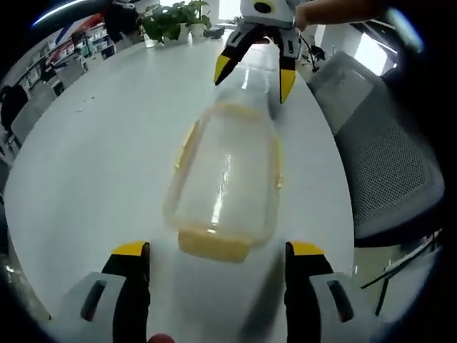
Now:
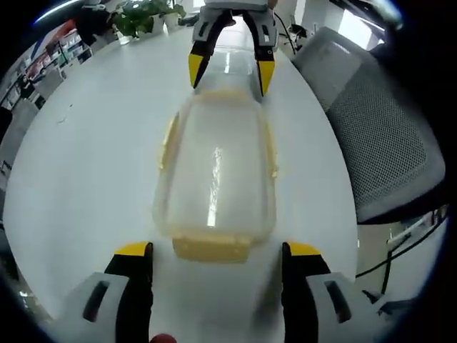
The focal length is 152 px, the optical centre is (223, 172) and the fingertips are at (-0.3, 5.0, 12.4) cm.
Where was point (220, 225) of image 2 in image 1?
[224, 225]
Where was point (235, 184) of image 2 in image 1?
[243, 189]
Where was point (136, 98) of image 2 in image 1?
[159, 100]
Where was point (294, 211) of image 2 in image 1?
[295, 220]
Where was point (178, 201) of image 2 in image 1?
[188, 198]
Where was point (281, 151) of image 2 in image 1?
[288, 165]
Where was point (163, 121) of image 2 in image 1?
[181, 124]
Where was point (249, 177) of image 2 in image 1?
[256, 184]
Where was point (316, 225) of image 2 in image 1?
[315, 234]
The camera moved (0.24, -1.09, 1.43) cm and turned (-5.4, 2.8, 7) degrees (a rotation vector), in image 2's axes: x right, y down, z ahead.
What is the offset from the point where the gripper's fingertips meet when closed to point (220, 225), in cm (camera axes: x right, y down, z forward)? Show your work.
Match in image 1: (224, 225)
Lens distortion: small
Without the rotation = (224, 225) rotated by (5.4, -2.8, -7) degrees = (222, 209)
Disparity in y = 209 − 225 = -16 px
Pixels from centre = 209 − 172 = 37 px
Depth = (focal length × move down − pixels from centre × move ahead) / disparity = (152 × (-1.09) − 37 × 1.43) / (-16) = (-165.68 − 52.91) / (-16) = -218.59 / (-16) = 13.7 cm
Right of the camera ≈ -0.3 cm
Down from the camera ≈ 5.0 cm
Offset = (right, down, depth) − fingertips = (-0.3, 5.0, 13.7) − (-0.3, 5.0, 12.4) = (0.0, 0.0, 1.3) cm
Is that point where the fingertips would close? maybe
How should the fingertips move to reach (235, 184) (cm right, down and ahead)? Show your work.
Match in image 1: (243, 189)
Lens distortion: small
Without the rotation = (243, 189) rotated by (5.4, -2.8, -7) degrees = (236, 173)
Disparity in y = 173 − 184 = -11 px
Pixels from centre = 173 − 172 = 1 px
Depth = (focal length × move down − pixels from centre × move ahead) / disparity = (152 × (-1.09) − 1 × 1.43) / (-11) = (-165.68 − 1.43) / (-11) = -167.11 / (-11) = 15.2 cm
Right of the camera = (x − centre x) × depth / focal length = (235 − 223) × 15.2 / 152 = 1.2 cm
Down from the camera = (y − centre y) × depth / focal length = (184 − 172) × 15.2 / 152 = 1.2 cm
Offset = (right, down, depth) − fingertips = (1.2, 1.2, 15.2) − (-0.3, 5.0, 12.4) = (1.5, -3.8, 2.8) cm
Is that point where the fingertips would close? no
